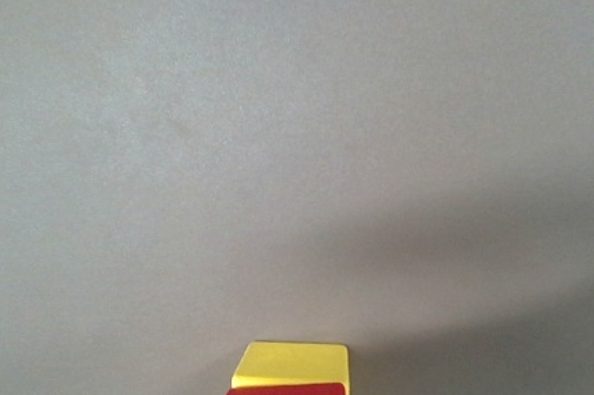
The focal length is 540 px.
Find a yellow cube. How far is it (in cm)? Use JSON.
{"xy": [269, 365], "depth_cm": 23.8}
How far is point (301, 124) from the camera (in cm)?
25.0
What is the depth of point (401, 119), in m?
0.25
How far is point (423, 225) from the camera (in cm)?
25.5
